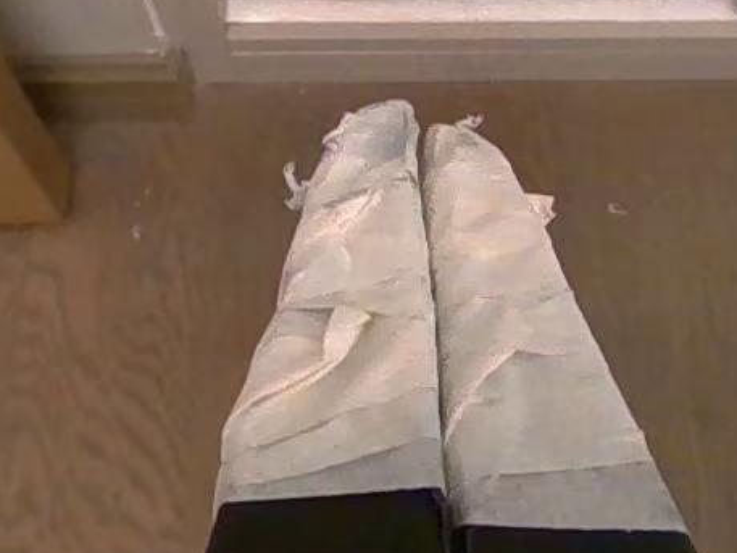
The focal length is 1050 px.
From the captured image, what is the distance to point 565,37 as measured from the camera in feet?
2.593

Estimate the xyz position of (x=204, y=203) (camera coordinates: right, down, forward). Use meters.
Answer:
(-0.127, -0.057, 0.798)

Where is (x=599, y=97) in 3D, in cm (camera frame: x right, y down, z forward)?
(18.0, -14.2, 82.5)

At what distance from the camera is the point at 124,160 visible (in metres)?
0.811

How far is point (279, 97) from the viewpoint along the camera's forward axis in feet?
2.719

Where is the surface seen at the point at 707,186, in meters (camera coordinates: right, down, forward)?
(0.253, -0.069, 0.797)

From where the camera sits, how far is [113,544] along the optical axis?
712 millimetres

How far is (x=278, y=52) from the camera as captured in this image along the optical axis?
0.800 meters

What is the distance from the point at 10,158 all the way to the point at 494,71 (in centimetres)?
37.7

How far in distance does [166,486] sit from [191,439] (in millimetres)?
35

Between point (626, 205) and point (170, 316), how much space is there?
1.142 ft

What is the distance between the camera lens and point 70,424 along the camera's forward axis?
740 millimetres

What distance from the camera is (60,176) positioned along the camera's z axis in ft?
2.502

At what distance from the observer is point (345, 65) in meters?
0.814

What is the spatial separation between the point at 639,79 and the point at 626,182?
0.093m

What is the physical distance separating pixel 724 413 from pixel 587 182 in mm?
191

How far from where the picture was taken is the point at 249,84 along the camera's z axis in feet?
2.735

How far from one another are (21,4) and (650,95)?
1.574 ft
